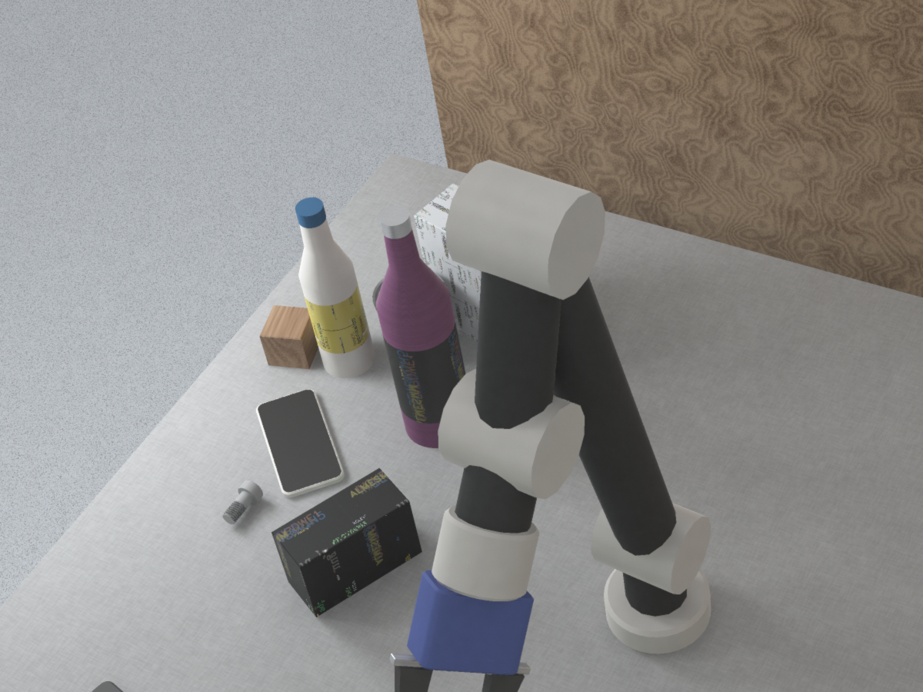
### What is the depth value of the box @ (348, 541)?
1.75 m.

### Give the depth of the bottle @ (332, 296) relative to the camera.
1.93 m.

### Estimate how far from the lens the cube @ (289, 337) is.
2.00 m.

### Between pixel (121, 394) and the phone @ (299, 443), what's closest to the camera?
The phone @ (299, 443).

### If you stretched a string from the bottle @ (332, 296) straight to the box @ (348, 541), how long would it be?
0.30 m.

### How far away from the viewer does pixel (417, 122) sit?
3.37 m.

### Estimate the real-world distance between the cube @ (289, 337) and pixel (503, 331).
0.76 m.

